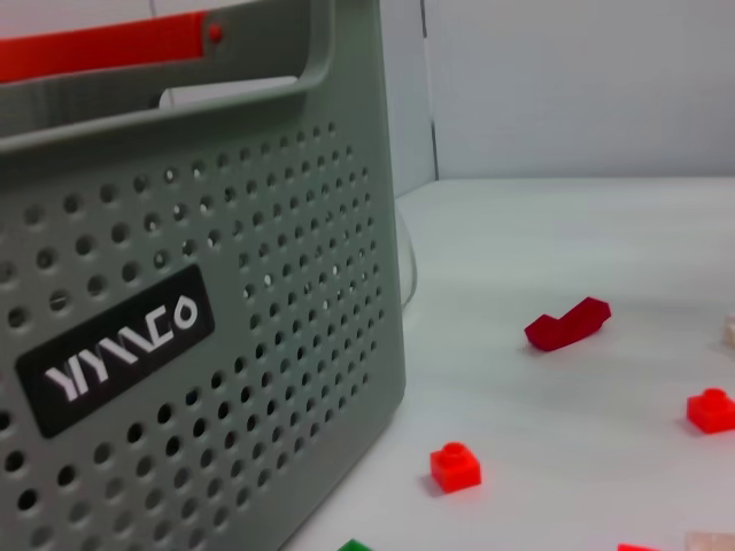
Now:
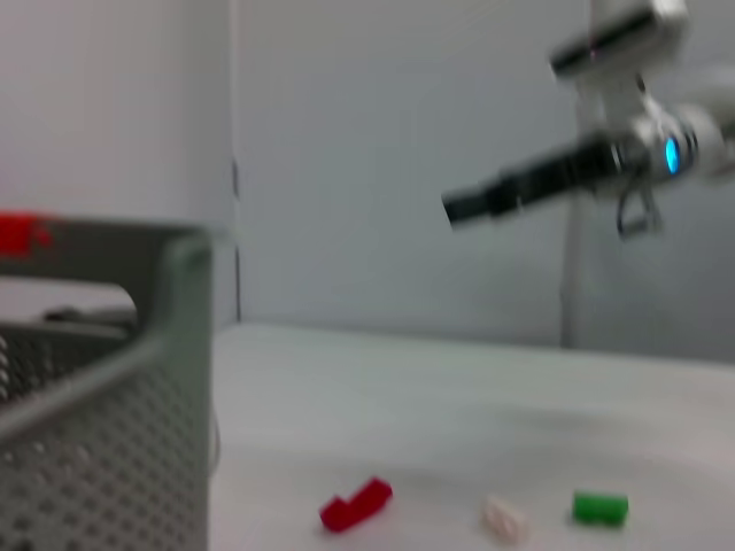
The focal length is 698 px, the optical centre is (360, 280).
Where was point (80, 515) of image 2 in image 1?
[252, 256]
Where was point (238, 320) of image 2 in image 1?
[435, 180]
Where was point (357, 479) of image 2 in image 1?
[568, 304]
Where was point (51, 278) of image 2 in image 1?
[229, 77]
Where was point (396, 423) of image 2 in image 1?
[613, 256]
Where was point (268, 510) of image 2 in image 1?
[467, 330]
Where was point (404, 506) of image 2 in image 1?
[625, 328]
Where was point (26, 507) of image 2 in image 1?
[188, 226]
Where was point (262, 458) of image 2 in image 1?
[460, 289]
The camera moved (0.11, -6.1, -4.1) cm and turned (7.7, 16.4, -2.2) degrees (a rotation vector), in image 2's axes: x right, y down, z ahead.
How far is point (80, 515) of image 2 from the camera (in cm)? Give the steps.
Match in image 1: (252, 256)
Lens distortion: small
With the camera's turn undone = (252, 256) rotated by (-7.7, -16.4, 2.2) degrees = (30, 344)
Parallax in y = 344 - 515 = -171 px
Pixels from centre = 344 - 280 = 64 px
Depth = (focal length * move down - pixels from centre * move ahead) / parallax = (698 * (-6.1) - 64 * (-4.1)) / (-171) = (-4257.8 - (-262.4)) / (-171) = -3995.4 / (-171) = 23.4 cm
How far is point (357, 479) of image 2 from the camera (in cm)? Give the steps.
Match in image 1: (568, 304)
Lens distortion: small
With the camera's turn undone = (568, 304) rotated by (-7.7, -16.4, 2.2) degrees = (361, 401)
Parallax in y = 401 - 479 = -78 px
Pixels from centre = 401 - 280 = 121 px
Depth = (focal length * move down - pixels from centre * move ahead) / parallax = (698 * (-6.1) - 121 * (-4.1)) / (-78) = (-4257.8 - (-496.1)) / (-78) = -3761.7 / (-78) = 48.2 cm
